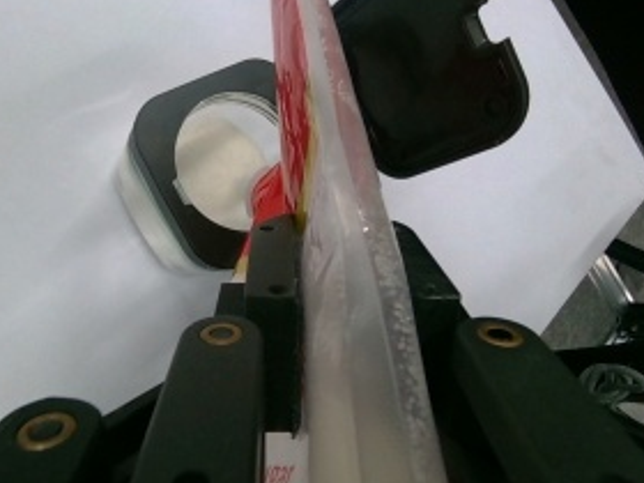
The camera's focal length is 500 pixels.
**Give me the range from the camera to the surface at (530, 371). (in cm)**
Approx. 7.0 cm.

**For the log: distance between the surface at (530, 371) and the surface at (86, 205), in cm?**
Approx. 23.0 cm.

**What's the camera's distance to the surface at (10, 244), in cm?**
Approx. 22.6 cm.

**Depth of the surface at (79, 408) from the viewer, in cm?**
Approx. 6.1 cm.

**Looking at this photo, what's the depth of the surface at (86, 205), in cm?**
Approx. 24.3 cm.

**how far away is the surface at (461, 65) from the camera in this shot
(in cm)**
Approx. 16.9 cm.

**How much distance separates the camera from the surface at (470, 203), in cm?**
Approx. 35.9 cm.

